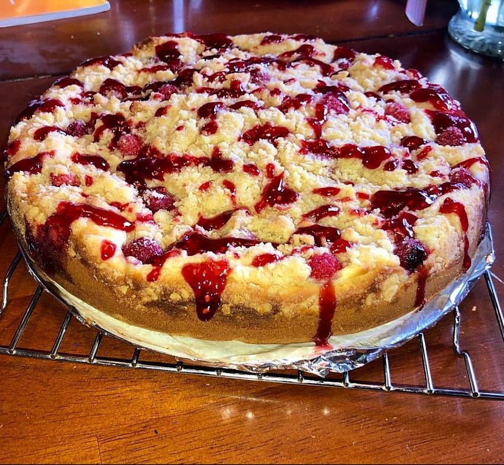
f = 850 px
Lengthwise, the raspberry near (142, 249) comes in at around two centimetres.
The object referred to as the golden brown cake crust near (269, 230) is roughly twenty-four centimetres long.
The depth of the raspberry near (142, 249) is forty-one centimetres.
